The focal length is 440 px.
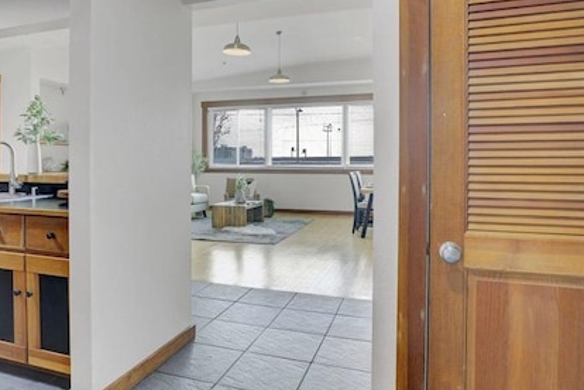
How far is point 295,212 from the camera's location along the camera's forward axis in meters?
9.09

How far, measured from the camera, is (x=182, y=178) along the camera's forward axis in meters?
2.69

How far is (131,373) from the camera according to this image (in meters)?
2.21

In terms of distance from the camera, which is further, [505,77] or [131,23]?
[131,23]

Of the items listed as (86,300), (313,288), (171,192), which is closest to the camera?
(86,300)

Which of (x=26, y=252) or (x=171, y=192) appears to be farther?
(x=171, y=192)

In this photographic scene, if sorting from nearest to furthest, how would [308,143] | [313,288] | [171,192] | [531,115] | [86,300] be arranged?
[531,115] < [86,300] < [171,192] < [313,288] < [308,143]

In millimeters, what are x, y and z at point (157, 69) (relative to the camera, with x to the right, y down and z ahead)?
(-750, -694, 2363)

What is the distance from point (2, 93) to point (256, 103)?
16.0 feet

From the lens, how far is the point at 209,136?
9563 mm

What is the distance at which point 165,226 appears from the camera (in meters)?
2.51

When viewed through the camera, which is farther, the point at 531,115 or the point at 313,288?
the point at 313,288

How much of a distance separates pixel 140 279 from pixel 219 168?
7.32 meters

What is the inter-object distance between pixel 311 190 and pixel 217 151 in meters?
2.25

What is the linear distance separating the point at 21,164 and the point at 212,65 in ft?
11.8

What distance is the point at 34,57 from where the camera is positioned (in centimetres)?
533

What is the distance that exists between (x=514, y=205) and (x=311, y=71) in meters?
7.55

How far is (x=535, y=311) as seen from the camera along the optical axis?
4.45 ft

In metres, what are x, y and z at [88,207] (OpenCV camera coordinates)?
(-0.91, 0.05, 1.89)

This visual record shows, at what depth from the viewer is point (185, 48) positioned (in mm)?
2640

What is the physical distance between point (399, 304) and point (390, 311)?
58 mm

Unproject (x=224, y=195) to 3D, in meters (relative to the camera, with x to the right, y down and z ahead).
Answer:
(-1.44, 0.01, 9.29)

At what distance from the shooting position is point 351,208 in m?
8.80
